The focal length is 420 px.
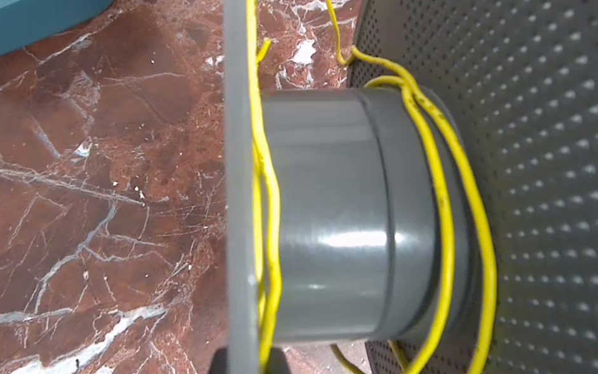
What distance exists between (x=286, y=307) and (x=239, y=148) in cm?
6.6

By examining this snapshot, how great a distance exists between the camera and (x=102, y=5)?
284 millimetres

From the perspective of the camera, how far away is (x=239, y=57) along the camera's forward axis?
0.069 metres

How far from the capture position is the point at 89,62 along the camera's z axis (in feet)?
0.962

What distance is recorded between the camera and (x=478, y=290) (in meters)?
0.122

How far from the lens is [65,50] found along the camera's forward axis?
0.293 meters

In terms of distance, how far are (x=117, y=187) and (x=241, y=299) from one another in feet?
0.816

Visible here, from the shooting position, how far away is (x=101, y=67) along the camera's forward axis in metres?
0.294

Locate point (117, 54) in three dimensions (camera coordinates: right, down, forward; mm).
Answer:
(-137, -93, 296)

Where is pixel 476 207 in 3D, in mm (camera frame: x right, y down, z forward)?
(45, 4, 118)

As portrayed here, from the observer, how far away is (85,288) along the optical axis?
0.274 meters

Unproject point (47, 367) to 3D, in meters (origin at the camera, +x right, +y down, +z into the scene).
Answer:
(-0.159, 0.105, 0.266)

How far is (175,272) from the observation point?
0.924ft

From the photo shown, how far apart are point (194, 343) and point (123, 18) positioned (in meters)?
0.223

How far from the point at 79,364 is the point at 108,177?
111 mm

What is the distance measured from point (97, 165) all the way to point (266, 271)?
0.734 feet

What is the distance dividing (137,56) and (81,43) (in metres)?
0.044

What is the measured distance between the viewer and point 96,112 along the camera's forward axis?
289mm
